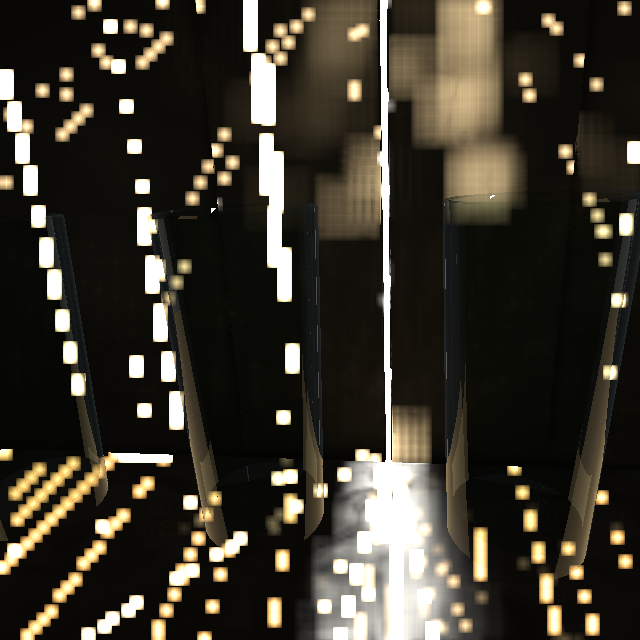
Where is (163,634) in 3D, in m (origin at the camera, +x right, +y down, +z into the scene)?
(-0.057, 0.115, 0.175)

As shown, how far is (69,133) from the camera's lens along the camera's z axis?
0.26 meters

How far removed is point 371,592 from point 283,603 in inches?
1.35

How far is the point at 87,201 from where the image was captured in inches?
10.58

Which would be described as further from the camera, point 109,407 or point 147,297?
point 109,407

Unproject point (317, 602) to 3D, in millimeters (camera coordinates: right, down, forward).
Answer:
(-1, 109, 184)

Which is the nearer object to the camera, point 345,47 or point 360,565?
point 360,565

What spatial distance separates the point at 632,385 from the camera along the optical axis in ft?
0.84

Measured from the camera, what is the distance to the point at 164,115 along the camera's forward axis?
0.25 metres

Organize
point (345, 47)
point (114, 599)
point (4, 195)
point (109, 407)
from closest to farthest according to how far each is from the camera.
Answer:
1. point (114, 599)
2. point (345, 47)
3. point (4, 195)
4. point (109, 407)

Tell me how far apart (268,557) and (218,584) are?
0.076 feet

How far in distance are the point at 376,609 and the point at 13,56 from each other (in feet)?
1.03

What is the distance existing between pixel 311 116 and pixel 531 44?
0.10 metres

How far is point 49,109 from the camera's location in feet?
0.84

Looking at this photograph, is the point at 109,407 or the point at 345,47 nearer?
the point at 345,47

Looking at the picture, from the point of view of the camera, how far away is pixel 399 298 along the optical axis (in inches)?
10.16

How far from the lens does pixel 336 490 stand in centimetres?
24.9

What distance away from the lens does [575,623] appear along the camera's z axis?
17.0 centimetres

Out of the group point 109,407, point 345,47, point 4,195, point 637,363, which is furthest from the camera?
point 109,407

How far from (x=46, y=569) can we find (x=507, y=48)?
0.31 metres

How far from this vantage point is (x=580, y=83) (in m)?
0.22

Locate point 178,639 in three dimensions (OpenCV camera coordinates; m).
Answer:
(-0.051, 0.115, 0.172)

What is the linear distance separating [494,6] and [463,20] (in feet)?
0.05
